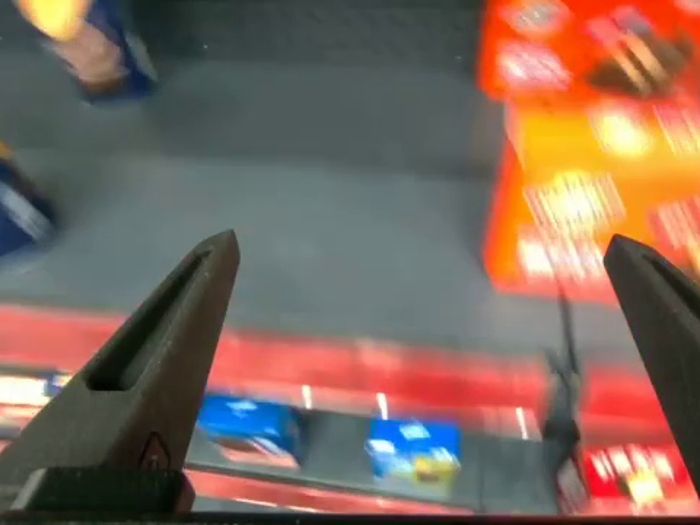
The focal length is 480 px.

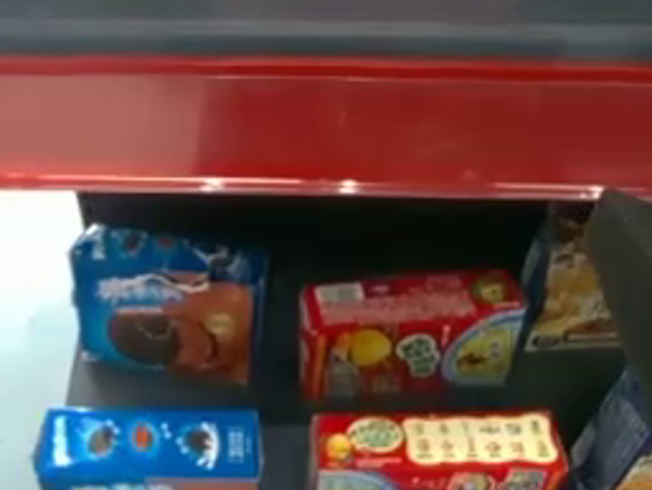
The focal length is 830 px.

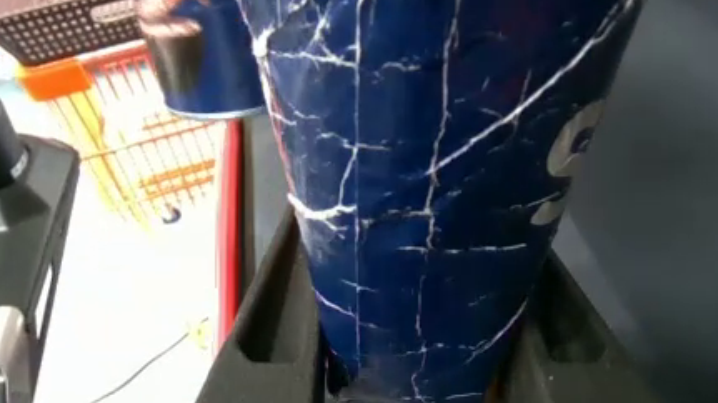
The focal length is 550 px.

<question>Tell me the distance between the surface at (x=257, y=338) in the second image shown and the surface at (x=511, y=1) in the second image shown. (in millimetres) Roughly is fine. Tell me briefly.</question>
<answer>About 407 millimeters, straight-line.</answer>
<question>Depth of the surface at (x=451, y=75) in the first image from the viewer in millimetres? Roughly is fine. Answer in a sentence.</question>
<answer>It's roughly 418 millimeters from the lens.</answer>
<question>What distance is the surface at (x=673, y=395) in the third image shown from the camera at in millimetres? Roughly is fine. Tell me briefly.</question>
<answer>Depth: 188 millimeters.</answer>
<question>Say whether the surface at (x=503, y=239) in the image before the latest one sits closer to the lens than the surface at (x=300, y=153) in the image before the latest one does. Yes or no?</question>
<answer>No.</answer>
